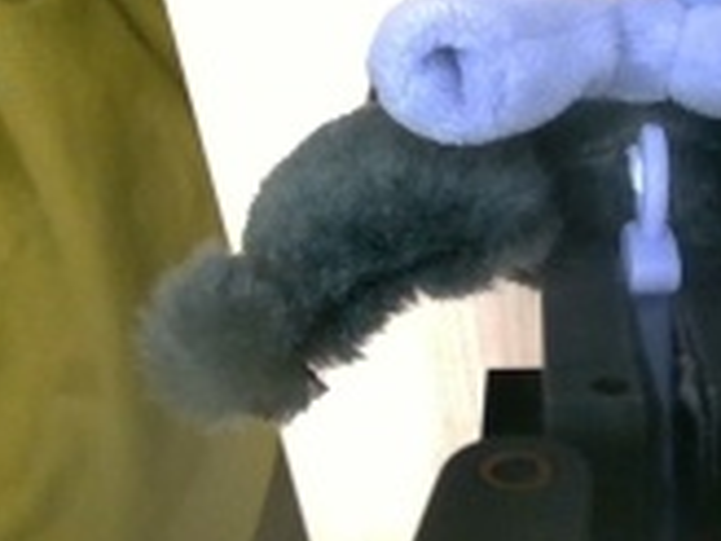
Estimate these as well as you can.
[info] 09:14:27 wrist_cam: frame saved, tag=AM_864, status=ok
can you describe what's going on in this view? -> a dark, fuzzy, curved thing sticks out in the middle, with a soft pale lavender plush-looking thing above it. there's mustard-yellow fabric down the left side and black hardware at the lower right. the background behind them is very bright and washed out.
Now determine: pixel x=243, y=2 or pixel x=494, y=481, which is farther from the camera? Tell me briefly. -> Pixel x=243, y=2 sits farther back.
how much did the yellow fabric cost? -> can't tell from the photo
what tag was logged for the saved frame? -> AM_864
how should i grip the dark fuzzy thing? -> gently, with a light squeeze
